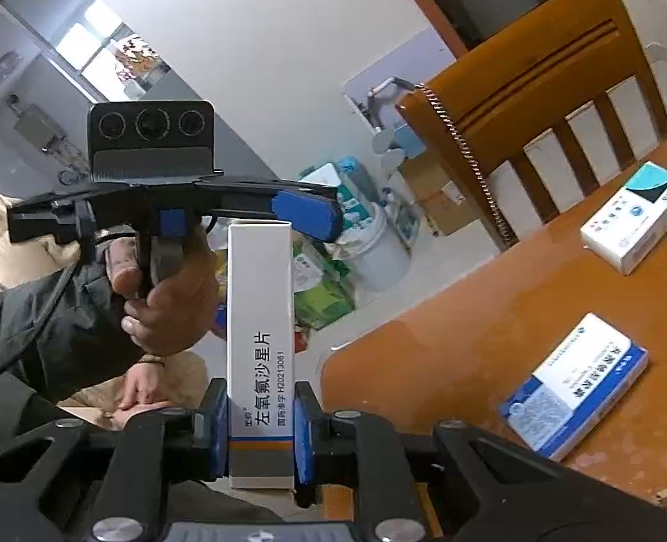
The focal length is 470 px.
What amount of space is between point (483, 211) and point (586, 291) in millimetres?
290

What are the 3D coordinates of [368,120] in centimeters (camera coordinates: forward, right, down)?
(178.0, 14.6, -57.7)

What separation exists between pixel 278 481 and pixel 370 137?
184.7 centimetres

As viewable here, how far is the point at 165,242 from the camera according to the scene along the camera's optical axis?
27.1 cm

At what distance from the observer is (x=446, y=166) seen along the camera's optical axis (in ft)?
2.19

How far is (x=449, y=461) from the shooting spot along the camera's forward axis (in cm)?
7.9

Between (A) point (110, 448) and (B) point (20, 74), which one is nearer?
(A) point (110, 448)

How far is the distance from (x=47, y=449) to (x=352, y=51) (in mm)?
1833

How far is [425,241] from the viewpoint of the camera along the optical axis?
1.95m

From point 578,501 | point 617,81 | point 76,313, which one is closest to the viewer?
point 578,501

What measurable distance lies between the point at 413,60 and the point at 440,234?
0.69 meters

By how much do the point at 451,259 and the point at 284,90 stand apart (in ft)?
3.01

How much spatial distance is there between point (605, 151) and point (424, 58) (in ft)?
2.45

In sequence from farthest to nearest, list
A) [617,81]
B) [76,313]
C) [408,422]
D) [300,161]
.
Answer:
[300,161], [617,81], [408,422], [76,313]

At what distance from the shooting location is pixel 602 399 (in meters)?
0.31

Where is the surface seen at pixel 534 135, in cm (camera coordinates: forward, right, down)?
(64.2, 30.1, -19.6)

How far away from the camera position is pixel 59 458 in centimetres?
6.5

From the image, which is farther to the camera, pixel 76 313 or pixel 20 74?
pixel 20 74

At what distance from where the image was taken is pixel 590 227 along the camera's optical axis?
418 millimetres

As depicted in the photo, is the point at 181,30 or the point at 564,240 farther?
the point at 181,30

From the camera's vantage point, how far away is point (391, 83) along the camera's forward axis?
1692mm

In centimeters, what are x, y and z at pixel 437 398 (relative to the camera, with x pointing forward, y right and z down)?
(44.3, 10.2, 12.1)

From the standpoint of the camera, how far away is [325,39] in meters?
1.66
